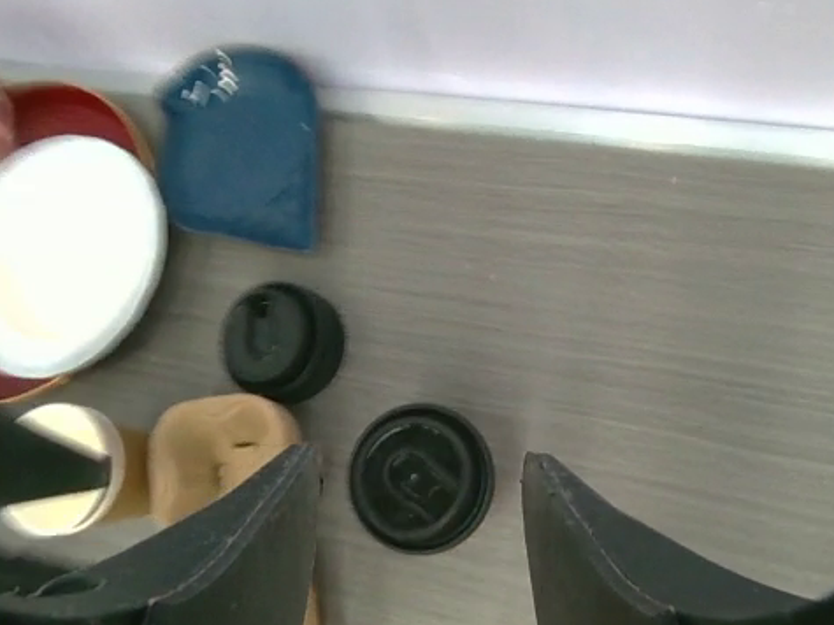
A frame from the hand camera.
[request] Depth-wise, which is further back, the blue cloth @ (239, 160) or the black lid @ (422, 467)?
[reply] blue cloth
[request] If you measured straight from the black lid @ (422, 467) to the blue cloth @ (239, 160) with a ruler, what would you get? Measure in cm. Number only.
[reply] 32.2
[request] open gripper how much for the black lid @ (422, 467)? Measure in cm. Number only.
[reply] 8.3
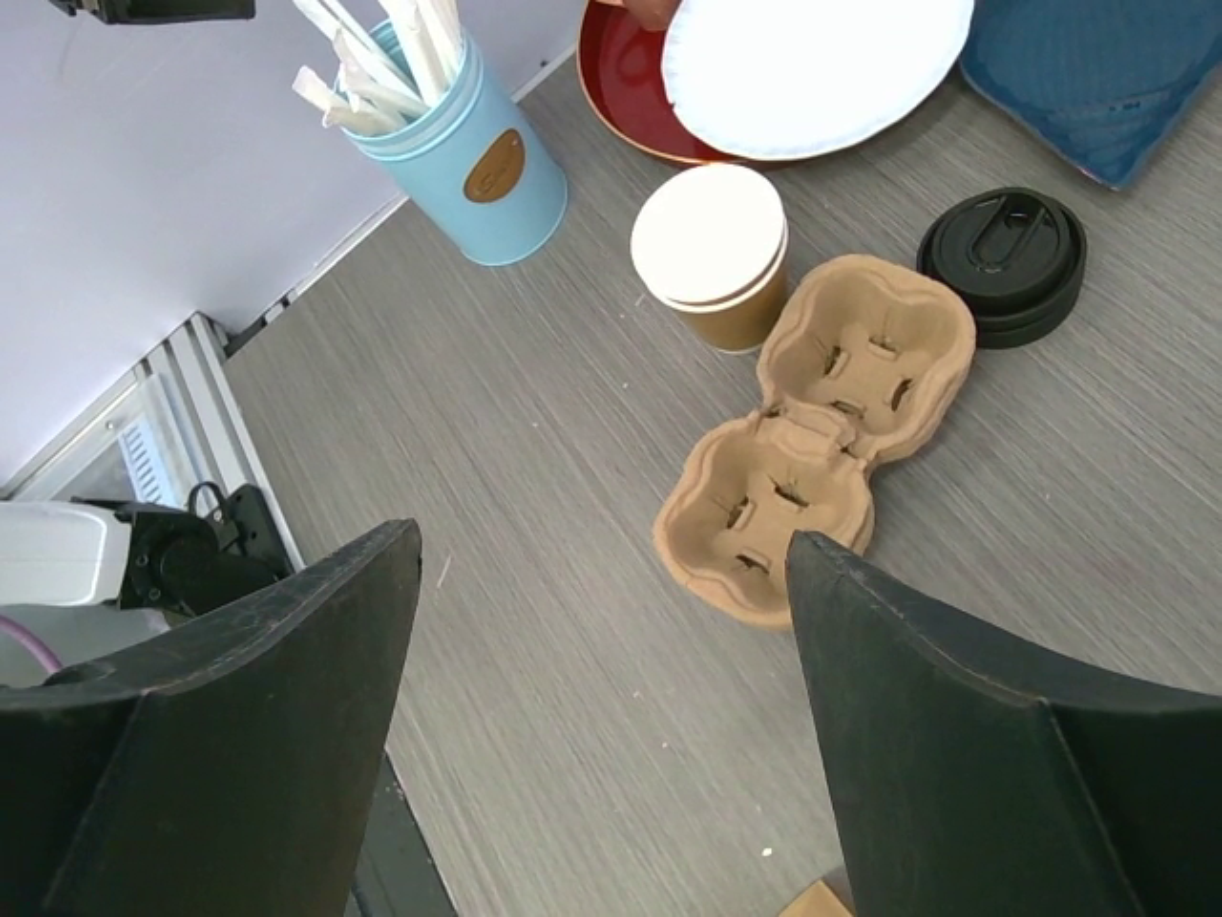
[request] Depth-wise, which is further back, the black lid @ (1007, 249) or the blue cup @ (468, 161)?
[reply] blue cup
[request] If you measured straight from the black lid @ (1007, 249) to the blue cup @ (468, 161) with a ruler, what would you get? Measure in cm. Number only.
[reply] 34.1
